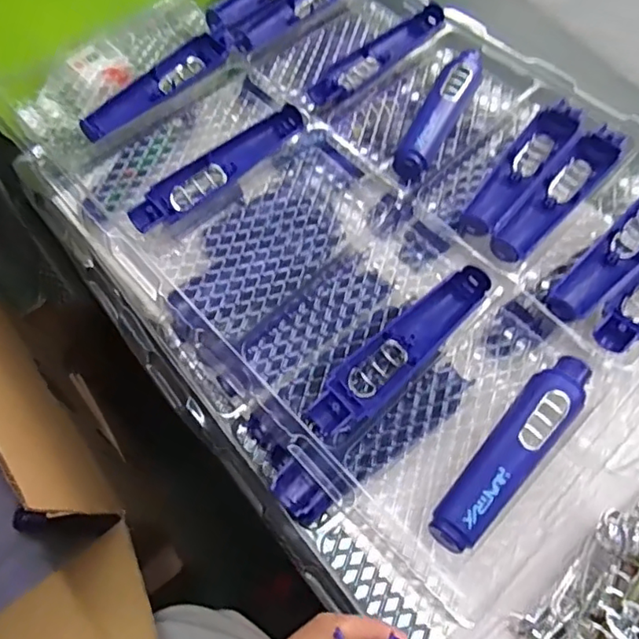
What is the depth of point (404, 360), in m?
0.42
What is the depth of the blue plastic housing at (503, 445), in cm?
40.5
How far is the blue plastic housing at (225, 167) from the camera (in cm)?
49.2
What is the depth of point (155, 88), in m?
0.52
